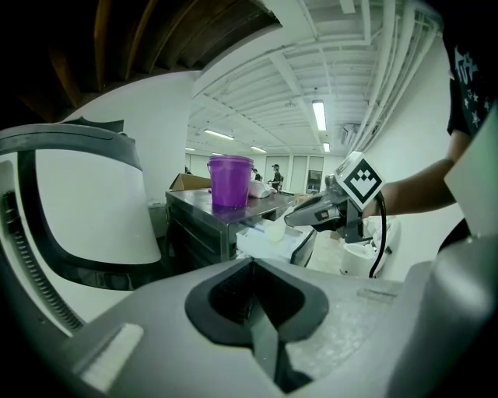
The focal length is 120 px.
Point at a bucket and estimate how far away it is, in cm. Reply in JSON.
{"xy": [230, 172], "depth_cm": 36.6}
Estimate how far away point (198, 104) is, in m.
2.114
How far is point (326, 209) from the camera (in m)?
0.184
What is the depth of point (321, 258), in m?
1.709
